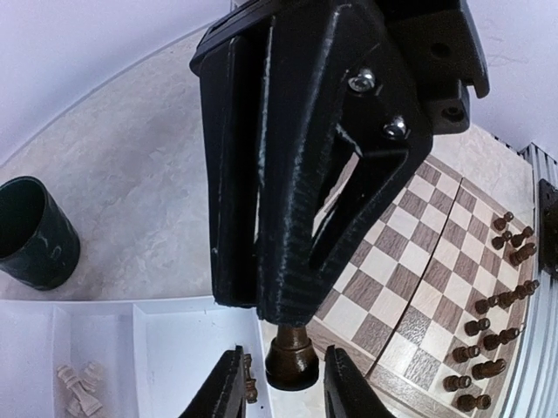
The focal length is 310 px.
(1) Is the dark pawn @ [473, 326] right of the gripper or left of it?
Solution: right
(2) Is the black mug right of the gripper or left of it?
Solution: left
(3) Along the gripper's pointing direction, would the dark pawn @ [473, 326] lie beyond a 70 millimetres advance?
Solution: yes
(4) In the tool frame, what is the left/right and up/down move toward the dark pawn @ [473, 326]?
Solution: 187 millimetres right / 122 millimetres down
